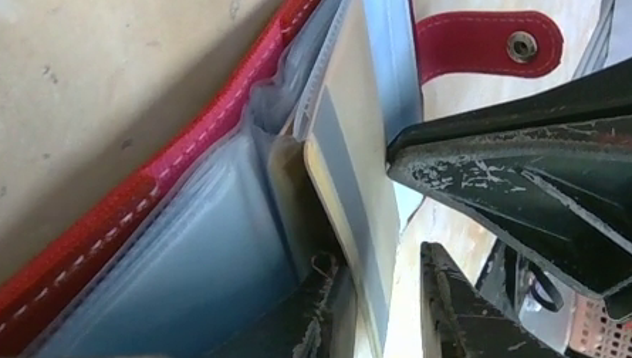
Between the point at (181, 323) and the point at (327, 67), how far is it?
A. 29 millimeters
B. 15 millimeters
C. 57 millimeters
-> C.
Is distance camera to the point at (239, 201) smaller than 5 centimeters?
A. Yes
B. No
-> B.
